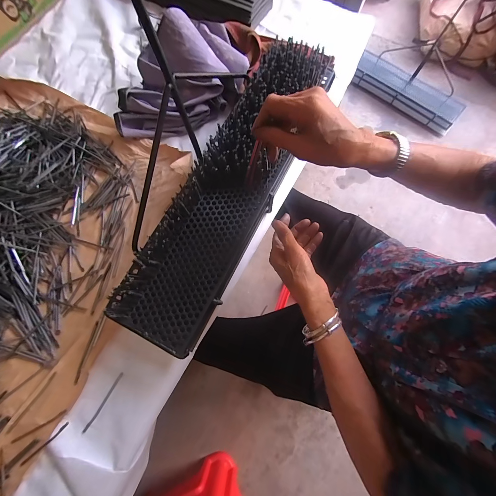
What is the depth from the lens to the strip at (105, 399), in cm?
39.4
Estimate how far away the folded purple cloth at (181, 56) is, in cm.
50.4
